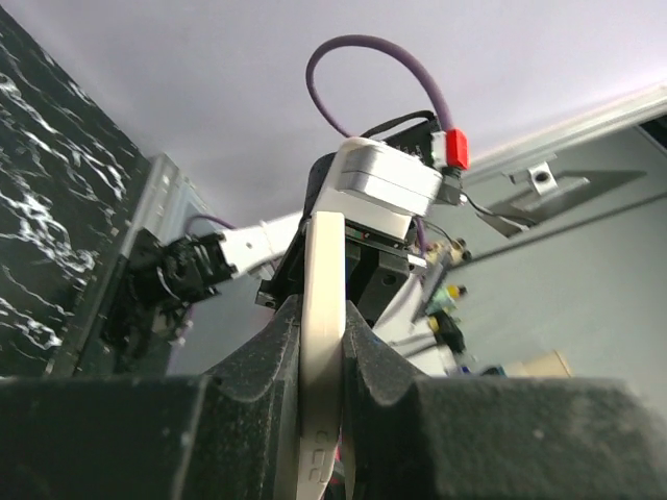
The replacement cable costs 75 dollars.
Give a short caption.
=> Wrist-camera view of a robot arm
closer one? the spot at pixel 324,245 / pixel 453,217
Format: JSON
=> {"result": "spot at pixel 324,245"}
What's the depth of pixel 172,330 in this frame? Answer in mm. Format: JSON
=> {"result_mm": 616}
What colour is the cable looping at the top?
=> The cable looping at the top is purple.
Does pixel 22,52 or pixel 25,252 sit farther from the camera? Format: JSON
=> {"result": "pixel 22,52"}
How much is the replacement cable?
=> The replacement cable costs 75 dollars.
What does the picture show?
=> A tilted close-up shows dark gripper parts and a pale strip in front of a black and white robot arm with a purple cable, with a black marbled surface to the left.
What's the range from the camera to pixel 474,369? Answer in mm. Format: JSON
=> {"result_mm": 2425}
